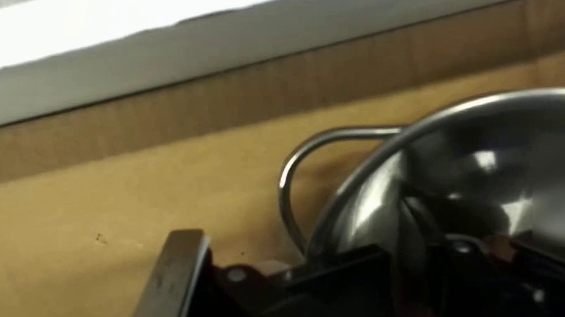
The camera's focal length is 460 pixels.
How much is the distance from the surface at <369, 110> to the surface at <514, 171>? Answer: It comes to 5.3 cm.
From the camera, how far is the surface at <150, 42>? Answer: Estimated at 10.4 cm.
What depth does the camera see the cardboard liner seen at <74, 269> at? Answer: The depth is 18.1 cm.
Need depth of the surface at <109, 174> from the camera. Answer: 17.4 cm, roughly.
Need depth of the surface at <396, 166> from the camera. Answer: Close to 15.2 cm.
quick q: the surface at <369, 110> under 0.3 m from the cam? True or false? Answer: true
